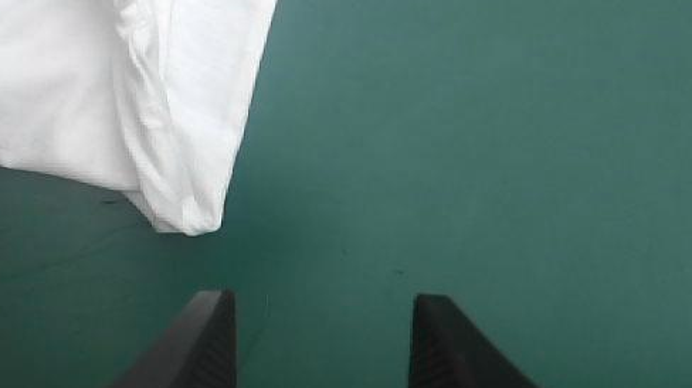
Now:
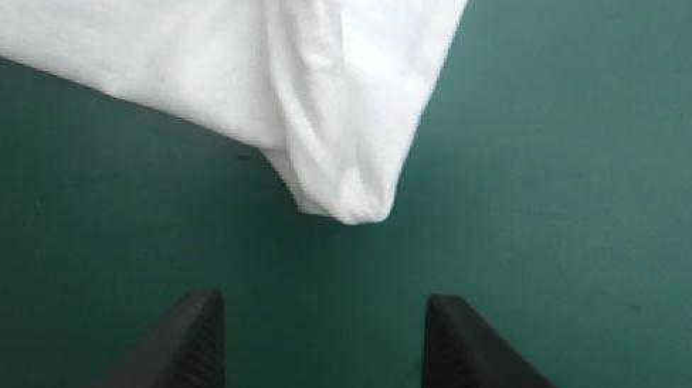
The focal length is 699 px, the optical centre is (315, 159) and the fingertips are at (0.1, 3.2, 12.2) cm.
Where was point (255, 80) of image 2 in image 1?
[113, 143]
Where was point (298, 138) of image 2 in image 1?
[146, 177]
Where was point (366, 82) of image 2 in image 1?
[193, 136]
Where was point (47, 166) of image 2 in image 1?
out of view
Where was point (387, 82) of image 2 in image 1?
[208, 135]
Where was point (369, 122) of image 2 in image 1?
[198, 163]
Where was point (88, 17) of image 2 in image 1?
out of view
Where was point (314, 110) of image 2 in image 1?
[155, 157]
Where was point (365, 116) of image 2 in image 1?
[195, 160]
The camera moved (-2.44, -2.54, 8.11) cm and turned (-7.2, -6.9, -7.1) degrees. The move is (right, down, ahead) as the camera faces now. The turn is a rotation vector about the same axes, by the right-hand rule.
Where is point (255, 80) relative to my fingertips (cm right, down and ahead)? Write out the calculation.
In image 1: (113, 143)
Lens distortion: small
With the camera's turn undone = (113, 143) rotated by (7.2, 6.9, 7.1) degrees = (208, 37)
Disparity in x = 208 − 255 = -47 px
Pixels from centre = 208 − 315 = -107 px
Depth = (focal length × move right − pixels from centre × move ahead) / disparity = (699 × (-2.44) − (-107) × 8.11) / (-47) = (-1705.56 − (-867.77)) / (-47) = -837.79 / (-47) = 17.8 cm
Right of the camera = (x − centre x) × depth / focal length = (255 − 315) × 17.8 / 699 = -1.5 cm
Down from the camera = (y − centre y) × depth / focal length = (80 − 159) × 17.8 / 699 = -2.0 cm
From the fingertips = (right, down, depth) − fingertips = (-1.5, -2.0, 17.8) − (0.1, 3.2, 12.2) = (-1.6, -5.2, 5.6) cm
Between the fingers? no
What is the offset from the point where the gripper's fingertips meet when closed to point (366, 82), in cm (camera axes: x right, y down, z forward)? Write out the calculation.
In image 1: (193, 136)
Lens distortion: small
With the camera's turn undone = (193, 136) rotated by (7.2, 6.9, 7.1) degrees = (286, 38)
Disparity in x = 286 − 366 = -80 px
Pixels from centre = 286 − 315 = -29 px
Depth = (focal length × move right − pixels from centre × move ahead) / disparity = (699 × (-2.44) − (-29) × 8.11) / (-80) = (-1705.56 − (-235.19)) / (-80) = -1470.37 / (-80) = 18.4 cm
Right of the camera = (x − centre x) × depth / focal length = (366 − 315) × 18.4 / 699 = 1.3 cm
Down from the camera = (y − centre y) × depth / focal length = (82 − 159) × 18.4 / 699 = -2.0 cm
From the fingertips = (right, down, depth) − fingertips = (1.3, -2.0, 18.4) − (0.1, 3.2, 12.2) = (1.2, -5.2, 6.2) cm
Between the fingers? no
